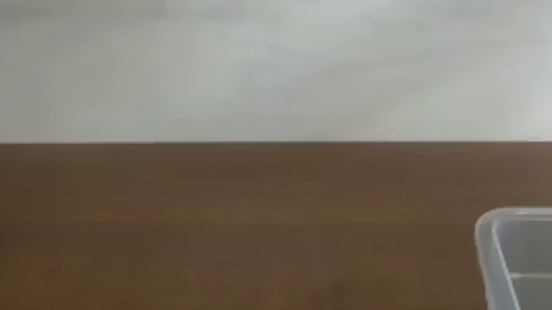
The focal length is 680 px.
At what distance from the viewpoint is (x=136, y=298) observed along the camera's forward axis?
0.43m

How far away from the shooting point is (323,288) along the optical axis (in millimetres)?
430

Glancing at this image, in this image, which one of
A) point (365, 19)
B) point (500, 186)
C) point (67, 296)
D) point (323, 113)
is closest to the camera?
point (67, 296)

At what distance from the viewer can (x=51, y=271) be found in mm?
462

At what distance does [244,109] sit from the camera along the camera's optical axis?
0.65 m

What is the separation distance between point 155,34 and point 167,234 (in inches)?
8.35

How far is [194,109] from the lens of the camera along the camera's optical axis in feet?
2.15

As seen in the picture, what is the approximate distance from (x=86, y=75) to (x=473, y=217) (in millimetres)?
379

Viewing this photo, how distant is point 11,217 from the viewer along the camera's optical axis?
0.54 m

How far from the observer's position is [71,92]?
66.0cm

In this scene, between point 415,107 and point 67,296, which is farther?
point 415,107

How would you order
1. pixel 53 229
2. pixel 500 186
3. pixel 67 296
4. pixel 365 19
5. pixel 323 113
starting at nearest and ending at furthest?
1. pixel 67 296
2. pixel 53 229
3. pixel 500 186
4. pixel 365 19
5. pixel 323 113

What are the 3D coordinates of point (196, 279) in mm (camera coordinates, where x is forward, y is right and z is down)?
(444, -52, 83)

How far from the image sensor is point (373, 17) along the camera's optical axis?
0.60 m

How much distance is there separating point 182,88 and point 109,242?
20.0 cm

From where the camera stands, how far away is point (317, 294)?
423 mm

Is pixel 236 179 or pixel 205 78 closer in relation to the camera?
pixel 236 179

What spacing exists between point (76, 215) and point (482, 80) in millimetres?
371

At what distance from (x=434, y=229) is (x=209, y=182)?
0.650 ft

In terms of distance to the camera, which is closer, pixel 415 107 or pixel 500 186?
pixel 500 186

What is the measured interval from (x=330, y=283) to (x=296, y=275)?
0.93 inches

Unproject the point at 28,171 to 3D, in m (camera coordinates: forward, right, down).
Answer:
(0.617, -0.224, 0.016)

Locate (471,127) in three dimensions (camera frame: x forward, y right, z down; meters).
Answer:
(0.634, 0.183, -0.024)
